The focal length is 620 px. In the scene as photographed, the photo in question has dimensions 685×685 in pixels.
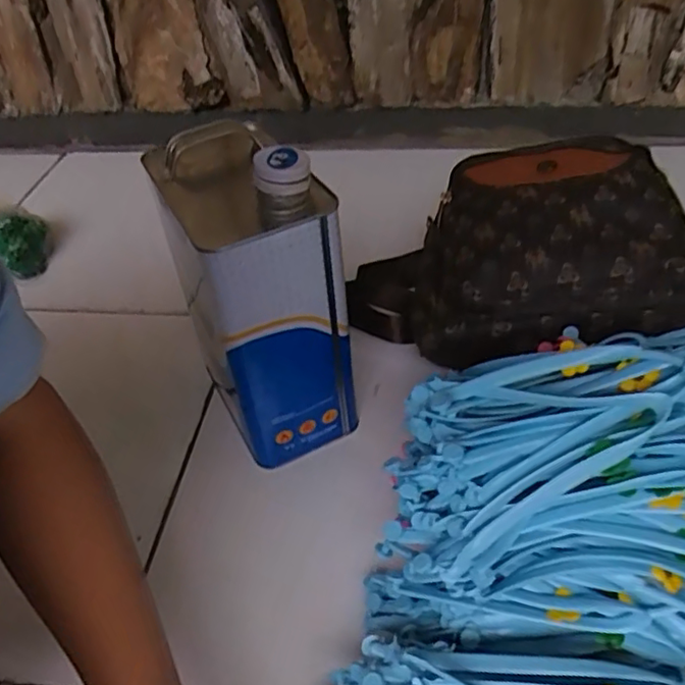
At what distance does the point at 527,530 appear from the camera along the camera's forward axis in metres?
0.391

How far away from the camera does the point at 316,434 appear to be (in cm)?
55.6

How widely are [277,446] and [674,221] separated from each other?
1.276 ft

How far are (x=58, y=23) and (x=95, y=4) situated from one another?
2.71 inches

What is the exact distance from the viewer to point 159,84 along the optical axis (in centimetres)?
91.4

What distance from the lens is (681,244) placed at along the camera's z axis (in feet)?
1.697

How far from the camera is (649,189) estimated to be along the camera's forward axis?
0.547 meters

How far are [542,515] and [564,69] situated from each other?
0.679m

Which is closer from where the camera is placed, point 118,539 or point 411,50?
point 118,539

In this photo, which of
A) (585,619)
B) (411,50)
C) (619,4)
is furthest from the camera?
(411,50)

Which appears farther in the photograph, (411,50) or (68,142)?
(68,142)

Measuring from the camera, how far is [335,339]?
0.501 metres

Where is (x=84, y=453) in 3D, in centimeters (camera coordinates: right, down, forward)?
(-13.2, 5.6, 31.7)

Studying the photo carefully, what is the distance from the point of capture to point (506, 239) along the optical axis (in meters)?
0.539

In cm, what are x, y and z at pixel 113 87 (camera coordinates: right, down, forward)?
(-34.5, -38.5, 93.9)

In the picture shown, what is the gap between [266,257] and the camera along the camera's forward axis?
1.384 ft

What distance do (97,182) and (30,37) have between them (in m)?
0.224

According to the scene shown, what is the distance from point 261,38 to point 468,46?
0.284 meters

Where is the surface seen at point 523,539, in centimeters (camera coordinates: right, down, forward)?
(11.4, 12.5, 39.4)

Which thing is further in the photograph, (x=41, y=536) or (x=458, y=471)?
(x=458, y=471)

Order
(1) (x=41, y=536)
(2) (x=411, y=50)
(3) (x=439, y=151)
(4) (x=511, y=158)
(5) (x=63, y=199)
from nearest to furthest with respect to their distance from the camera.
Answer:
1. (1) (x=41, y=536)
2. (4) (x=511, y=158)
3. (2) (x=411, y=50)
4. (3) (x=439, y=151)
5. (5) (x=63, y=199)

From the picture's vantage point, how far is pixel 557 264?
1.710 feet

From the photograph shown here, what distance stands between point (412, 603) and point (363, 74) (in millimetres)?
721
